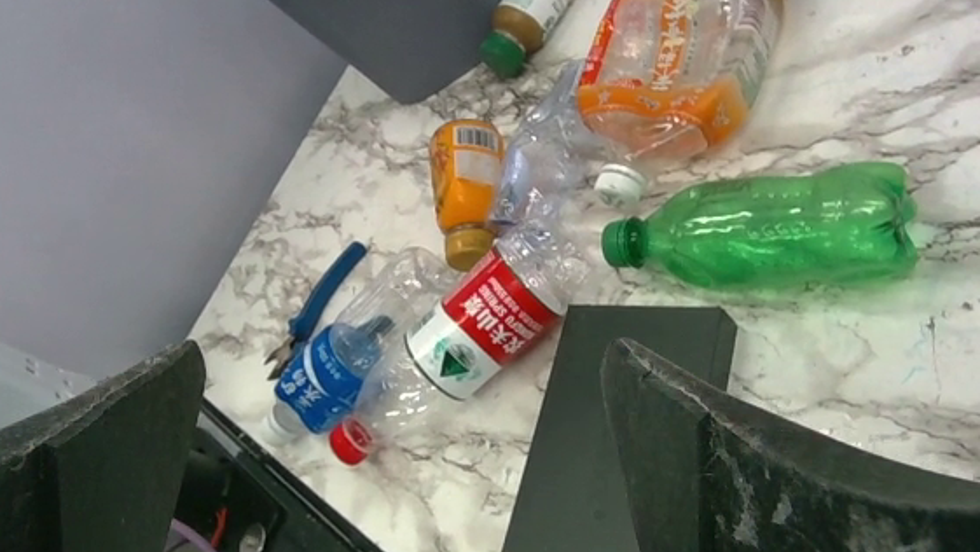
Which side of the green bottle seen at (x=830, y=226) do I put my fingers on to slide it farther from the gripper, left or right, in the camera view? Left
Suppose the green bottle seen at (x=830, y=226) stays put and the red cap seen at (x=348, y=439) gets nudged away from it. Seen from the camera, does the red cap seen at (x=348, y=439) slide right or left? Left
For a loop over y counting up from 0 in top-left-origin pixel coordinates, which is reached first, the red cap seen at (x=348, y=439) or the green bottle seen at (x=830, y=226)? The green bottle
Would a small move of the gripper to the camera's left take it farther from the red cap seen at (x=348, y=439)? No
